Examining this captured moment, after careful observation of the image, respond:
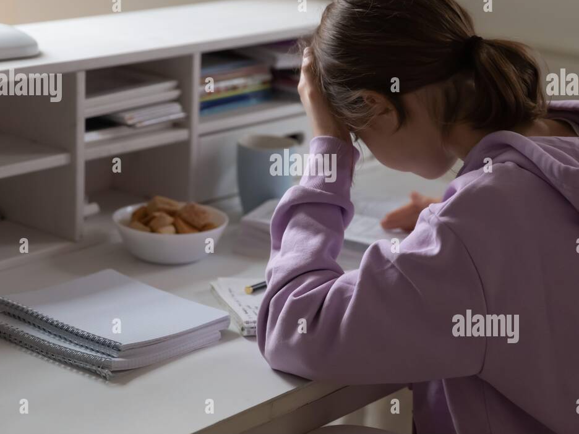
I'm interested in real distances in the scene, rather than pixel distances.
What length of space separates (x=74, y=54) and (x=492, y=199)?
0.79m

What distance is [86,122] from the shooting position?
5.51 ft

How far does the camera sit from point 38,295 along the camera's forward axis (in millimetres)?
1294

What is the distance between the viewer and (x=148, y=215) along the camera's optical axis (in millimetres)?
1540

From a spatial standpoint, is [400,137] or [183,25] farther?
[183,25]

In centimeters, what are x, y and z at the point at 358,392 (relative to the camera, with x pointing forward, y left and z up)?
(118, -9, -22)

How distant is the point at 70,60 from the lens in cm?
146

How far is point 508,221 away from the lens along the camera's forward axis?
99 cm

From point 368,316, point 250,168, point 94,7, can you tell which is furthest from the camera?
point 94,7

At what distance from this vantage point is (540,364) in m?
1.02

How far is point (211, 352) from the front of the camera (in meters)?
1.22

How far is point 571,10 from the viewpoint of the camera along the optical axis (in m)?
2.53

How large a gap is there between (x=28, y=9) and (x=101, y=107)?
1.48 m

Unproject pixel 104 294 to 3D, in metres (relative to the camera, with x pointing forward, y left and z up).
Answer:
(1.32, 0.26, -0.11)

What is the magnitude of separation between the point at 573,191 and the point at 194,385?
0.48 m

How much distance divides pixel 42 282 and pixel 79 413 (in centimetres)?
42

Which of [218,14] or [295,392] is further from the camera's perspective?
[218,14]

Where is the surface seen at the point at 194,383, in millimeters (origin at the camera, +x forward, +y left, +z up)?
(1129, 112, -197)

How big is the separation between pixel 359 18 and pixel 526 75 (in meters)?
0.21

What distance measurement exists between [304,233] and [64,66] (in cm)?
53

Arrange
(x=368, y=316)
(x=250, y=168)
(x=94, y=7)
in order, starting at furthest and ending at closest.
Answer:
(x=94, y=7) > (x=250, y=168) > (x=368, y=316)

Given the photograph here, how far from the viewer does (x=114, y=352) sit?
3.76 feet
